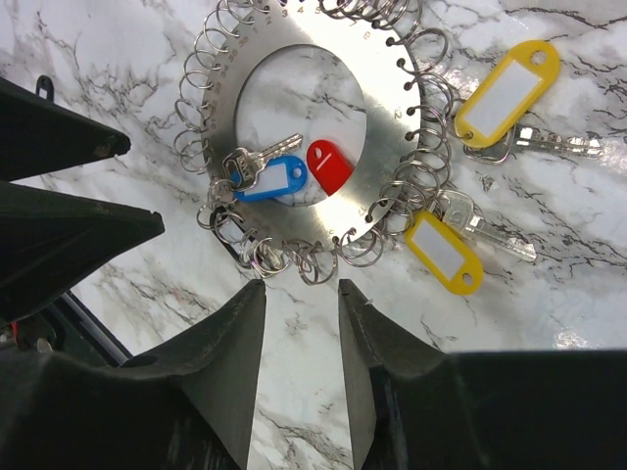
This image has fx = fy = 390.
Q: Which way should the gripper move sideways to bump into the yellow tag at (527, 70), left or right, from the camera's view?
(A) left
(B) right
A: (B) right
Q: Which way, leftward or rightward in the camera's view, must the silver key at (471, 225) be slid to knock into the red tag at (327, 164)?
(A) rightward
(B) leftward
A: (B) leftward
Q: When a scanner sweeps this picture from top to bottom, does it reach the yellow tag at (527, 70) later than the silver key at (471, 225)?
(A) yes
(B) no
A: (B) no
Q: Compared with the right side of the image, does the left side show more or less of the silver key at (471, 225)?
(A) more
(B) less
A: (B) less
